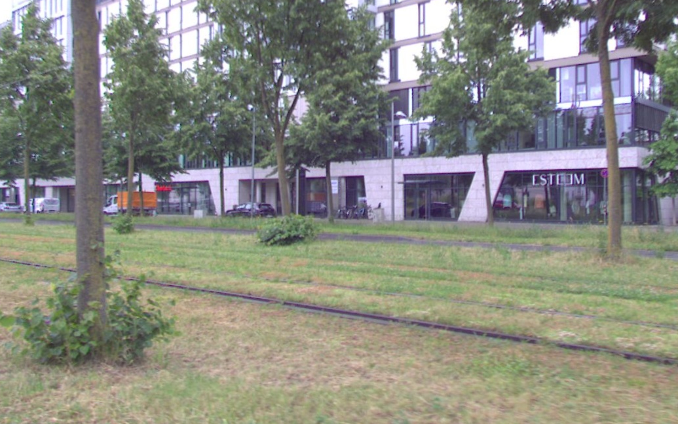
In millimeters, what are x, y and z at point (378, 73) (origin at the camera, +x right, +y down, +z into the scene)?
(1271, -4212, 20313)

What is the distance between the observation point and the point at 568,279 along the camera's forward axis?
1184 centimetres

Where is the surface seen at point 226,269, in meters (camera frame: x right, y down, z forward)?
(-2.38, 1.17, 14.12)

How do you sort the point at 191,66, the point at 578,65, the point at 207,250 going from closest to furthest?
the point at 207,250 < the point at 578,65 < the point at 191,66

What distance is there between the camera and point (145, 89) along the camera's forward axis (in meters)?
25.6

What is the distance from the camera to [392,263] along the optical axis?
50.9 feet

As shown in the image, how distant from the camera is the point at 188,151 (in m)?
41.2

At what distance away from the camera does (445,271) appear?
13433 mm

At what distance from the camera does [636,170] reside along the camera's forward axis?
36952 millimetres

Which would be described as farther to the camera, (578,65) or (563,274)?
(578,65)

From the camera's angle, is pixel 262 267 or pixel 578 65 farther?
pixel 578 65

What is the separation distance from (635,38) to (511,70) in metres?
11.9

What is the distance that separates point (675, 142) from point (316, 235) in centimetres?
2592

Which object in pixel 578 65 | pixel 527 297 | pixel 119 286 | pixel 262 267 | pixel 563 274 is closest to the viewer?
pixel 527 297

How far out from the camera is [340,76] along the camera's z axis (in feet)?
60.9

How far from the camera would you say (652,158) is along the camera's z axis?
38.6 meters

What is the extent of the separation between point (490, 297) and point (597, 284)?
8.71ft

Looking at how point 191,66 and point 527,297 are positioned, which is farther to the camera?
point 191,66

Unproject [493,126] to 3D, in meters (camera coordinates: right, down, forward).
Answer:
(7.19, -3.84, 29.92)

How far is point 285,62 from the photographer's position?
741 inches

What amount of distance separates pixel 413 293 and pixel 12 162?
61021 mm

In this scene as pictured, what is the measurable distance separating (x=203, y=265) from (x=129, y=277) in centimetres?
301

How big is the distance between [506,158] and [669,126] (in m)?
10.3
